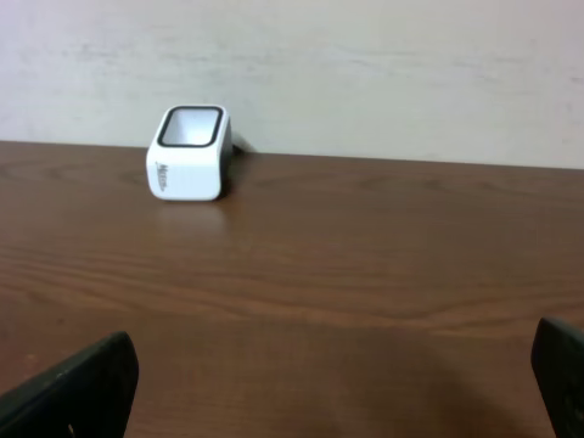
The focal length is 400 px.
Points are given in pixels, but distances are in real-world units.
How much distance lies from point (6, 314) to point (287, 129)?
0.408 m

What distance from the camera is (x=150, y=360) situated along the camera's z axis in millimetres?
299

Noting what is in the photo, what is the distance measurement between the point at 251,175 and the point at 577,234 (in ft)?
1.348

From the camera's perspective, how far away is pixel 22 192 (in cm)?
53.4

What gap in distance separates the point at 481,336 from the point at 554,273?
0.127 metres

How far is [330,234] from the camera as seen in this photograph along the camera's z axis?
433 mm

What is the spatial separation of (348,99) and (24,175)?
0.466 metres

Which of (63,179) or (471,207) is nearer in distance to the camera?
(471,207)

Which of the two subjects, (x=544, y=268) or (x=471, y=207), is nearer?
(x=544, y=268)

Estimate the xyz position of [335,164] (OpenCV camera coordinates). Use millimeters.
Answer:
(66, -81, 588)

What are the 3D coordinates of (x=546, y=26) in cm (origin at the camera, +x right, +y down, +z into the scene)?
(32.6, -24.7, 47.4)

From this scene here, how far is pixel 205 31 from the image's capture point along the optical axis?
55.3 centimetres

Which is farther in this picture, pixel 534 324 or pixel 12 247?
pixel 12 247

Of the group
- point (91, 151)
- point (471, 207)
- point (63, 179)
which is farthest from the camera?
point (91, 151)

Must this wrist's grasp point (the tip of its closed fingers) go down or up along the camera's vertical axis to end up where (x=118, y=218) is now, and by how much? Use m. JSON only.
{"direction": "up", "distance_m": 0.035}

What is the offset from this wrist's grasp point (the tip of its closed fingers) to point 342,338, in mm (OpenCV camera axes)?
(32, 59, 213)

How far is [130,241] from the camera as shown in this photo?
0.432 meters

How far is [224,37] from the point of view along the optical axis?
0.552 meters

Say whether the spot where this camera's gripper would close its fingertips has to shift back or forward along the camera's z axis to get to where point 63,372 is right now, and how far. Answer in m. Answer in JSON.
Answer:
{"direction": "back", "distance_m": 0.019}

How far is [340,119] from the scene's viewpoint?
584 mm

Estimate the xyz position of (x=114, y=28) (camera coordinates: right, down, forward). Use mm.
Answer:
(-248, -268, 573)

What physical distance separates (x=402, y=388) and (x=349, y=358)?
43mm

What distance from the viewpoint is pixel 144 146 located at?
2.173 ft

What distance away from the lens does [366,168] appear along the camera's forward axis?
57.3cm

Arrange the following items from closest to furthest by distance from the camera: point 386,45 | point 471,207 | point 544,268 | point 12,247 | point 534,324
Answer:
1. point 534,324
2. point 544,268
3. point 12,247
4. point 471,207
5. point 386,45

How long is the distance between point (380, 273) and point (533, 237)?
188mm

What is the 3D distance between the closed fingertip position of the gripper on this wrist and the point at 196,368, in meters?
0.224
